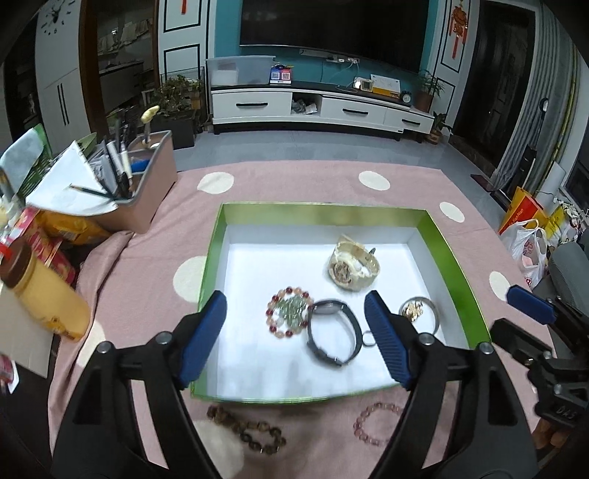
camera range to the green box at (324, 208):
26.8 cm
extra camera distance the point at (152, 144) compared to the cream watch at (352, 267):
9.2 cm
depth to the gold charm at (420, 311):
22.8 cm
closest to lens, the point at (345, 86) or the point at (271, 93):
The point at (271, 93)
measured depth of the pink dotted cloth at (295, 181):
42.0 cm
